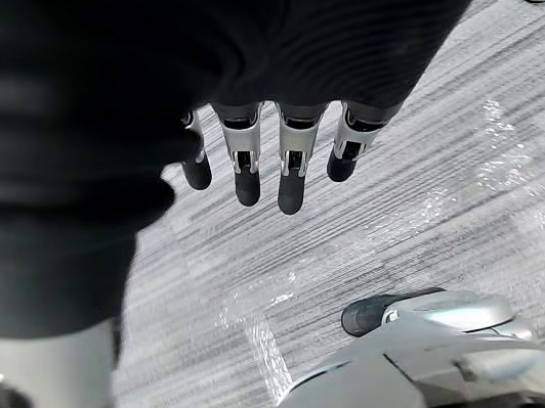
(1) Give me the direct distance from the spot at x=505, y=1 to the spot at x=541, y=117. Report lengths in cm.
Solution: 22.3 centimeters
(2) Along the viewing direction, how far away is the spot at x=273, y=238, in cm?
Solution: 56.8 centimeters
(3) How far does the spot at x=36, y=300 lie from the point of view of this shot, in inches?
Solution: 2.0 inches
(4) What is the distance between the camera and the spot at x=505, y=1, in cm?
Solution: 55.6 centimeters
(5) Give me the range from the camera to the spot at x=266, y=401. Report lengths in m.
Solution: 0.526 meters
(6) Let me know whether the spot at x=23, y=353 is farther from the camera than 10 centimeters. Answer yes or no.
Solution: no
